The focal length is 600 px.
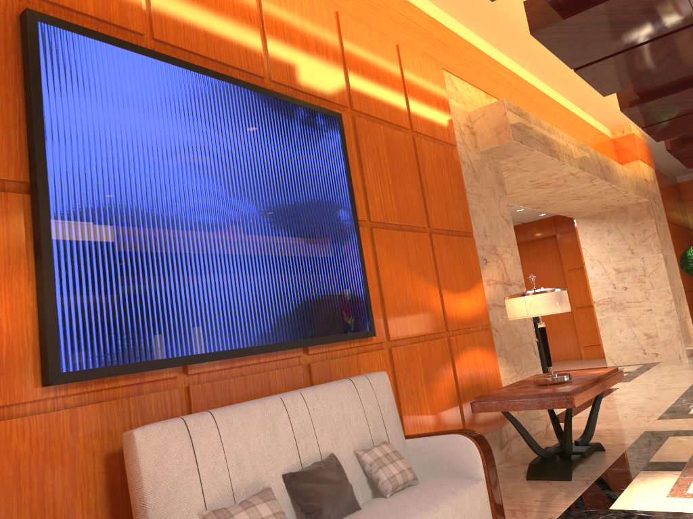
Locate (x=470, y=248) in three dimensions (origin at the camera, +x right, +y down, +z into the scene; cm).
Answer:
(105, 11, 512)

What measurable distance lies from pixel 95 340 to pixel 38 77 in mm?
1035

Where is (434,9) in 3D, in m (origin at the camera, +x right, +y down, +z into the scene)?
(0.85, -2.19, 5.80)

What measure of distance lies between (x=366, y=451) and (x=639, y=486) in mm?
1926

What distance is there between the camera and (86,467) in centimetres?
218

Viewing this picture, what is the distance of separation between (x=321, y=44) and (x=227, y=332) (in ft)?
7.08

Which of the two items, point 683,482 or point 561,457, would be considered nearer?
point 683,482

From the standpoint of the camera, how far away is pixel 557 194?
8.62 m

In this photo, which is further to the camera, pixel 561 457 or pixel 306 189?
pixel 561 457

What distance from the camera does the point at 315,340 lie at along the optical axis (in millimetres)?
3219

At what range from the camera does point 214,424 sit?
2.35 meters

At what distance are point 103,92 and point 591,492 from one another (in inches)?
139

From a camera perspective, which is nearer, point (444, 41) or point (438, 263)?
point (438, 263)

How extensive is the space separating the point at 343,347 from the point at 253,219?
962mm

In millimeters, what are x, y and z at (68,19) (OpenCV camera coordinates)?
(-1177, -912, 2534)

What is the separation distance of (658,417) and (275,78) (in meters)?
4.72

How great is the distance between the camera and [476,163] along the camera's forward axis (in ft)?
18.9

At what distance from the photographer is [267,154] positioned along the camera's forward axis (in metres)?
3.26

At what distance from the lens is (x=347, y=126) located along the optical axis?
13.3 ft

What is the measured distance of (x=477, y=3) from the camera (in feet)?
19.4

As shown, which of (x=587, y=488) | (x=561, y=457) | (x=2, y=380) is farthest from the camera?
(x=561, y=457)

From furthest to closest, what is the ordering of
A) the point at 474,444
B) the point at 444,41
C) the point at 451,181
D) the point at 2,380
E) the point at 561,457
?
the point at 444,41 → the point at 451,181 → the point at 561,457 → the point at 474,444 → the point at 2,380

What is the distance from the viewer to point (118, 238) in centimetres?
243
